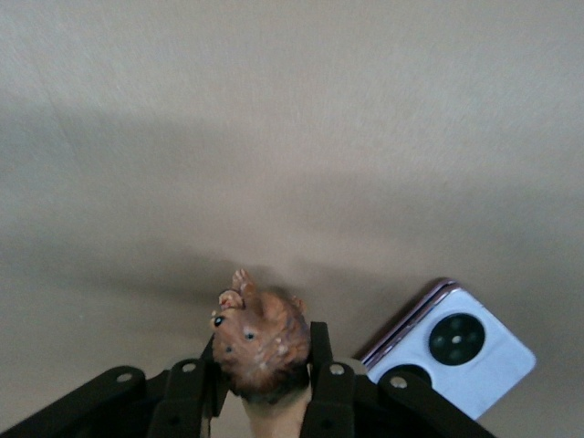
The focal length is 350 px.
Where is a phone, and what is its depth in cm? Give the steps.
Pixel: (461, 347)
Endpoints: (402, 316), (490, 406)
Apparent size = sqrt((490 - 402)^2 + (406 - 316)^2) = 126 px
Physical size ≈ 7.4 cm
Depth = focal length * physical size / apparent size = 350 * 7.4 / 126 = 20.6 cm
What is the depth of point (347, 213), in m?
0.184
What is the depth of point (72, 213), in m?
0.176
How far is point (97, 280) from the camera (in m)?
0.185
